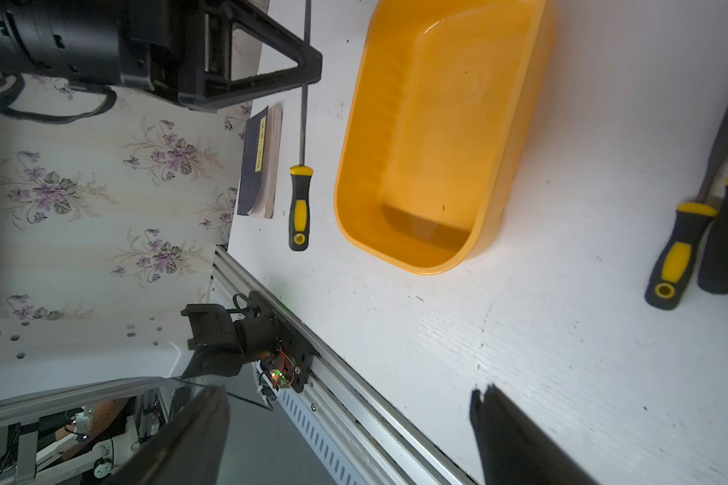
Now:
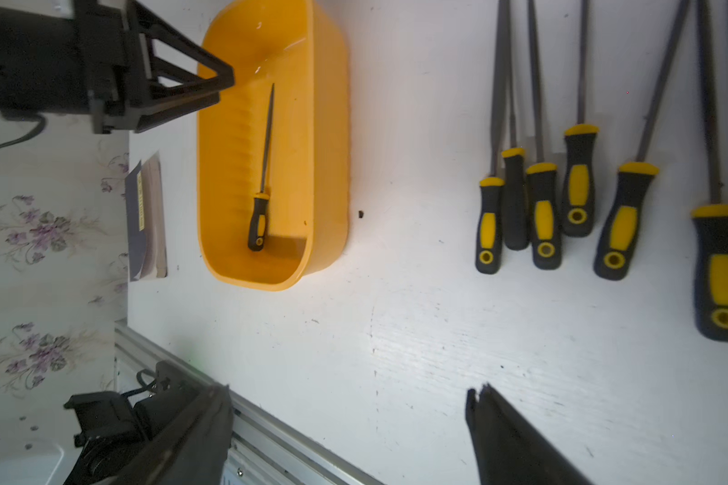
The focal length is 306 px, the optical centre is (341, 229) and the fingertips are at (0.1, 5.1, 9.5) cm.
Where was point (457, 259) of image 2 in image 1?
[619, 283]
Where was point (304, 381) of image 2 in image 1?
[393, 349]
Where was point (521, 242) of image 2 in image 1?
[723, 286]
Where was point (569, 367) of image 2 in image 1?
out of view
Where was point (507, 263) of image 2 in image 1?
[691, 304]
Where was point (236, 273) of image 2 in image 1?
[366, 240]
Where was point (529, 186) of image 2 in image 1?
out of view
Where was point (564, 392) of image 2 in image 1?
out of view
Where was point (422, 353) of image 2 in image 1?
[541, 364]
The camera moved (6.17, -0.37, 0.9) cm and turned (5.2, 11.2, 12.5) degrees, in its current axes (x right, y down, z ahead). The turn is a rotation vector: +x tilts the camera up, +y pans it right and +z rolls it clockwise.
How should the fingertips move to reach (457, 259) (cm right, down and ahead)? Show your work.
Same point in image 1: (619, 283)
Lens distortion: small
Without the rotation = (619, 283) rotated by (-5.2, -11.2, -12.5) degrees = (535, 254)
Shift in x = 535 − 457 = 78 px
Pixels from centre = 535 − 341 = 194 px
Depth = (focal length × move right − pixels from centre × move ahead) ÷ shift = (306 × 6.17 − 194 × 0.9) ÷ 78 = (1888.02 − 174.6) ÷ 78 = 1713.42 ÷ 78 = 22.0 cm
Right of the camera ≈ 8.4 cm
Down from the camera ≈ 2.0 cm
Offset = (right, down, depth) − fingertips = (8.4, 2.0, 22.0) − (0.1, 5.1, 9.5) = (8.3, -3.1, 12.5) cm
Between the fingers? no
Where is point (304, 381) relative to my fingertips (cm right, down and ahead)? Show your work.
Same point in image 1: (393, 349)
Lens distortion: small
Without the rotation = (393, 349) rotated by (-5.2, -11.2, -12.5) degrees = (362, 371)
Shift in x = 362 − 304 = 58 px
Pixels from centre = 362 − 341 = 21 px
Depth = (focal length × move right − pixels from centre × move ahead) ÷ shift = (306 × 6.17 − 21 × 0.9) ÷ 58 = (1888.02 − 18.9) ÷ 58 = 1869.12 ÷ 58 = 32.2 cm
Right of the camera ≈ -4.0 cm
Down from the camera ≈ 15.0 cm
Offset = (right, down, depth) − fingertips = (-4.0, 15.0, 32.2) − (0.1, 5.1, 9.5) = (-4.1, 9.9, 22.7) cm
Between the fingers? no
